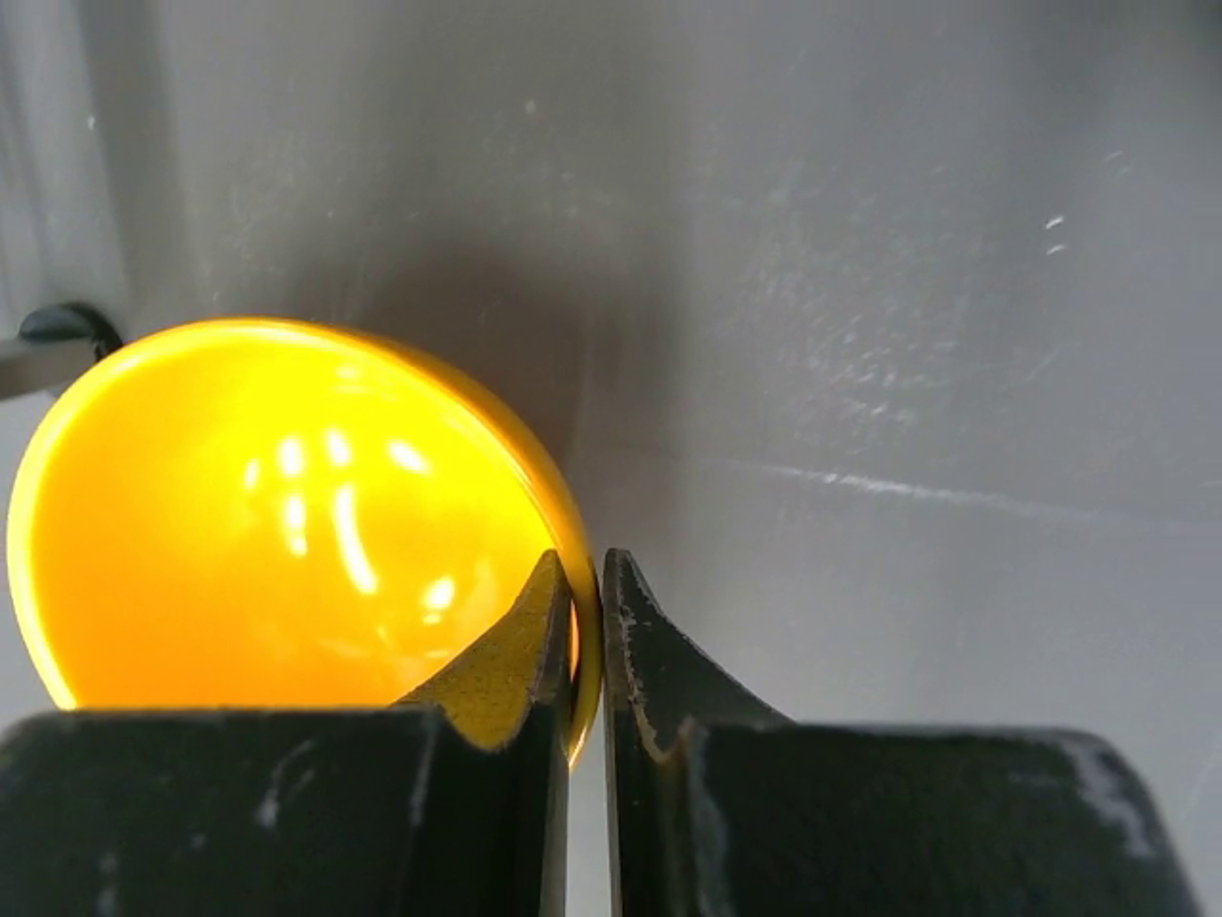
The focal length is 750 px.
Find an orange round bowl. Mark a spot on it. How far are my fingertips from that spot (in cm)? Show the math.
Where the fingertips would meet: pixel (591, 566), depth ~ 14.9 cm
Orange round bowl: pixel (270, 514), depth ~ 17.2 cm
Forward = object depth - fingertip depth = 17.2 - 14.9 = 2.3 cm
Right of the fingertips ~ -7.5 cm
Down from the fingertips ~ -0.9 cm
Straight-line distance = sqrt(forward**2 + right**2 + down**2) = sqrt(2.3**2 + (-7.5)**2 + (-0.9)**2) = 7.9 cm
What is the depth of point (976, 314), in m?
0.157
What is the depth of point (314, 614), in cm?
17.8
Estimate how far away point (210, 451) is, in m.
0.160
